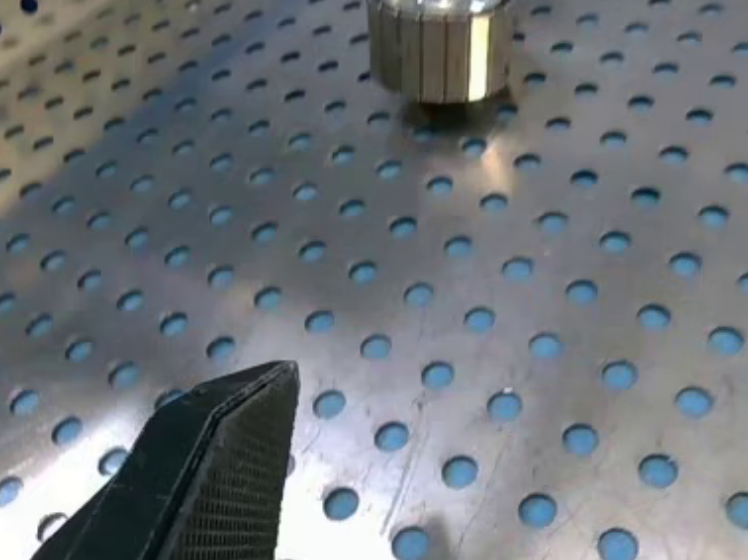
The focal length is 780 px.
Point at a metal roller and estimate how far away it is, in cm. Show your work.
Pixel: (440, 28)
Opposite edges: (371, 36), (511, 36)
Span in the image = 511 - 371 = 140 px
Real span ~ 3.3 cm
Depth = focal length * real span / span in the image = 780 * 3.3 / 140 = 18.4 cm
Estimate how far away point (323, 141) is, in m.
0.20
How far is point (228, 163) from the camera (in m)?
0.20
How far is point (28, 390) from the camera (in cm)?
16.2
